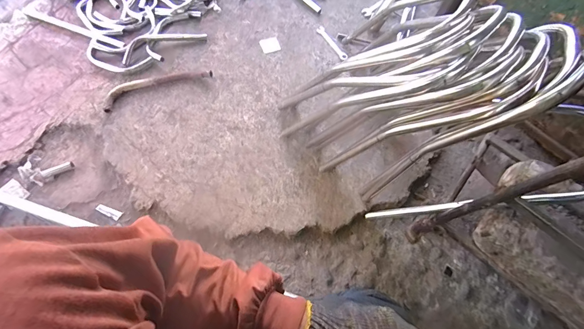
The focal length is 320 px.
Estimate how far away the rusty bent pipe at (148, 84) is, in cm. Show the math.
Edge pixels: (102, 107), (211, 70)
Actual size across the view: about 35.1 cm
Size in the image = sqrt((211 - 102)^2 + (107 - 70)^2) = 115 px
Distance from the camera = focal length * actual size / size in the image = 320 * 35.1 / 115 = 97.7 cm
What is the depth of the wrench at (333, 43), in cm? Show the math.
Edge pixels: (318, 27), (346, 59)
Actual size across the view: about 14.6 cm
Size in the image = sqrt((346 - 318)^2 + (59 - 27)^2) = 43 px
Distance from the camera = focal length * actual size / size in the image = 320 * 14.6 / 43 = 108.7 cm
